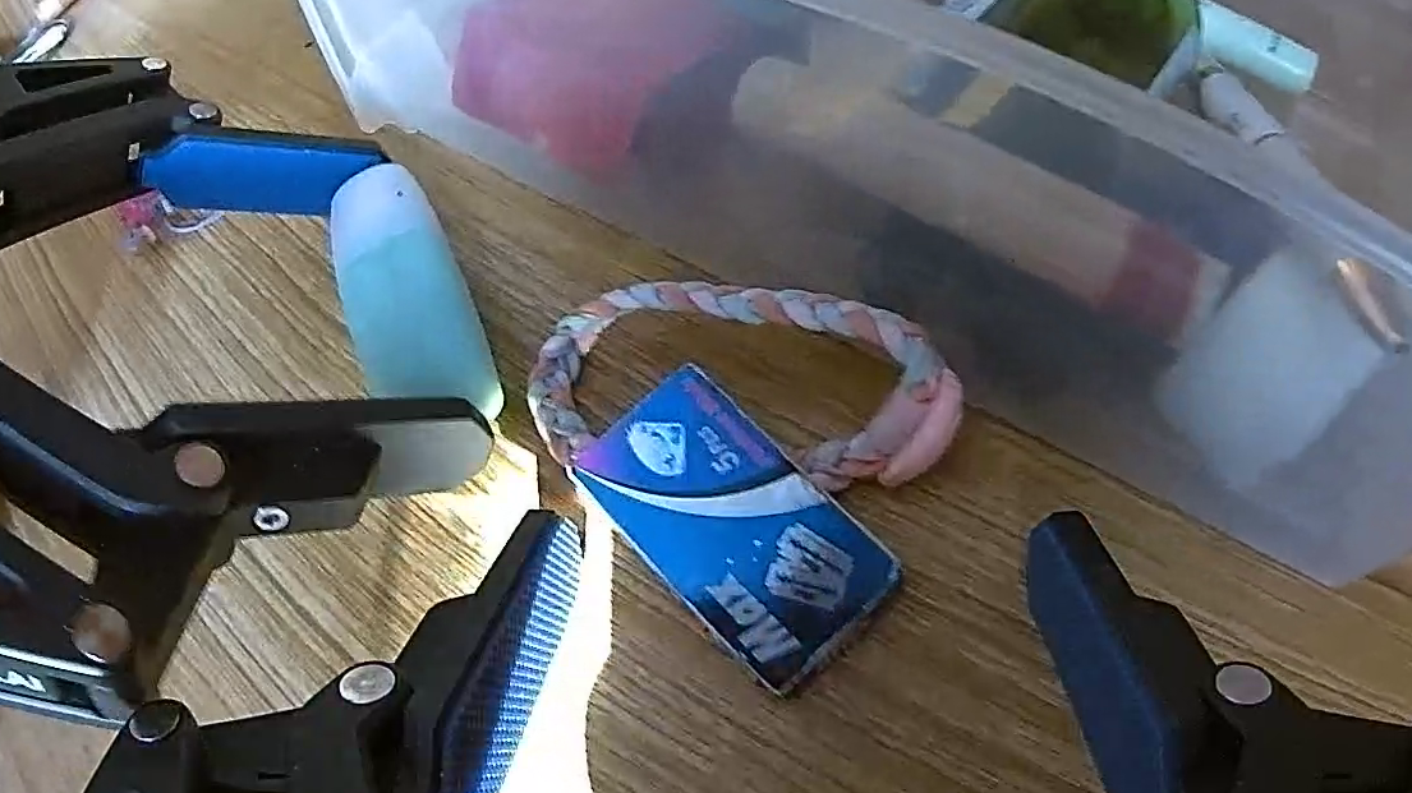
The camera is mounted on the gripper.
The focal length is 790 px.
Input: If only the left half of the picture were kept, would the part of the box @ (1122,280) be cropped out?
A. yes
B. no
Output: A
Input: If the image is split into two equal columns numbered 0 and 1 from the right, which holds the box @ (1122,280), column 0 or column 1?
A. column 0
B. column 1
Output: A
